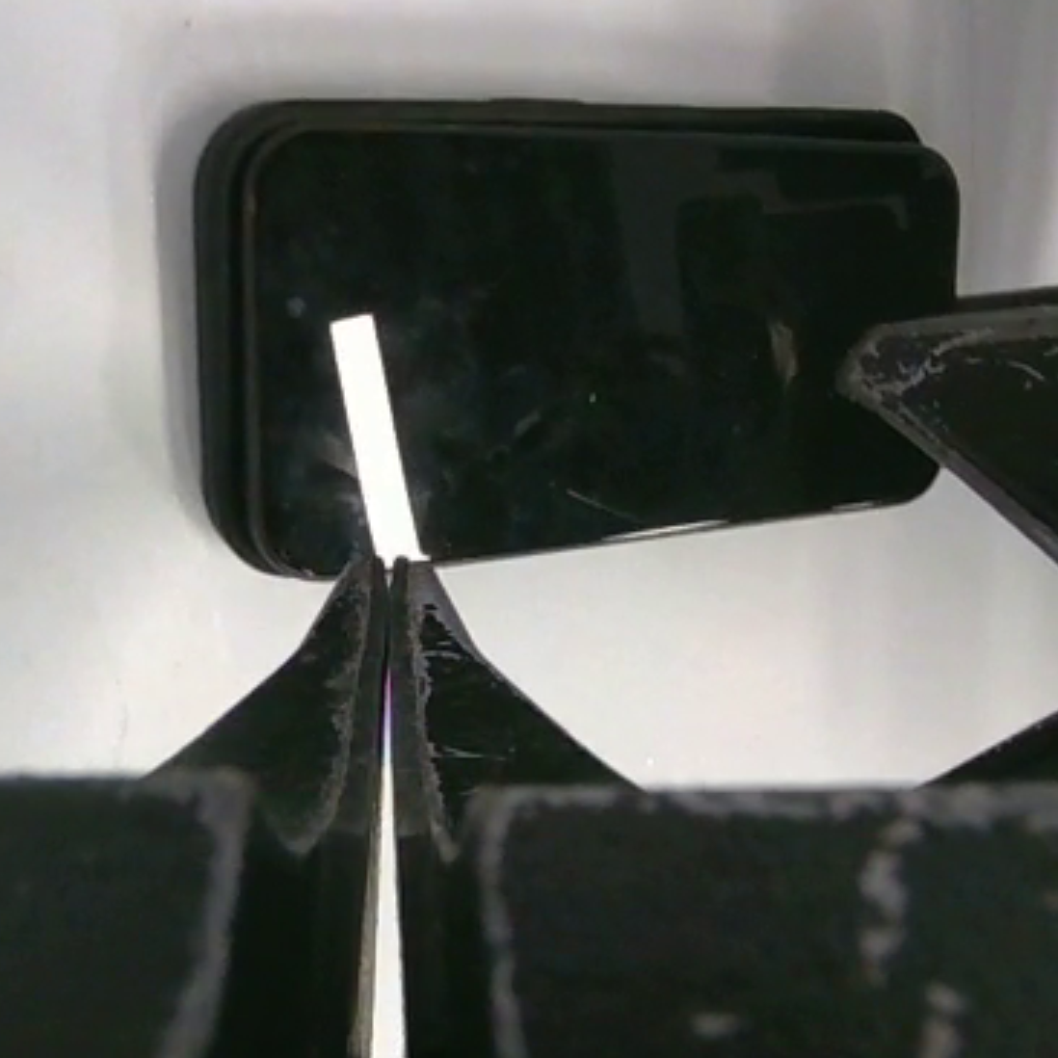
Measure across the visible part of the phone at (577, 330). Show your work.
Actual size ≈ 7.8 cm
Opposite edges: (575, 104), (580, 543)
Size in the image = sqrt((580 - 575)^2 + (543 - 104)^2) = 439 px
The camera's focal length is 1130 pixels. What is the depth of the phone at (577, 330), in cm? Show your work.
Depth = focal length * actual size / size in the image = 1130 * 7.8 / 439 = 20.1 cm
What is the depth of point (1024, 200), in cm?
25.4
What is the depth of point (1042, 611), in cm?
29.4
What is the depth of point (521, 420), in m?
0.196
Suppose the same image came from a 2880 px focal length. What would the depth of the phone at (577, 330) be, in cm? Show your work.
Depth = focal length * actual size / size in the image = 2880 * 7.8 / 439 = 51.2 cm
